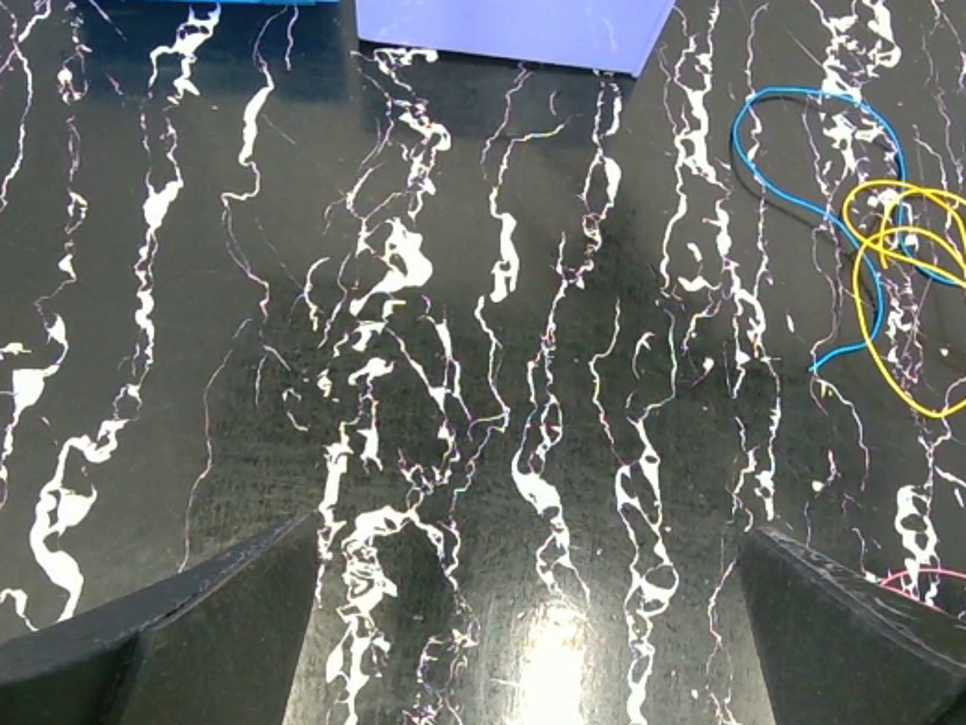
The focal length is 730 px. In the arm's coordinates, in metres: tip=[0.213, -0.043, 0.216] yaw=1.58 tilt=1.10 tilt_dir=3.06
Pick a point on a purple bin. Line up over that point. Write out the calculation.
Purple bin: pixel (596, 34)
Spot straight below the gripper: (454, 585)
Offset right in the picture ~ 0.064 m
Offset up in the picture ~ 0.301 m
Picture right, in the arm's axes = (cos(yaw), sin(yaw)) = (cos(1.58), sin(1.58)) = (-0.009, 1.000)
Picture up, in the arm's axes = (-sin(yaw), cos(yaw)) = (-1.000, -0.009)
Move = offset right * picture right + offset up * picture up = 0.064 * (-0.009, 1.000) + 0.301 * (-1.000, -0.009) = (-0.302, 0.061) m
New position = tip + move = (0.213, -0.043) + (-0.302, 0.061) = (-0.089, 0.018) m
Distance to move = sqrt((-0.302)**2 + 0.061**2) = 0.308 m
Lined up to begin with (within 0.02 m)? 0.308 >= 0.02, so no
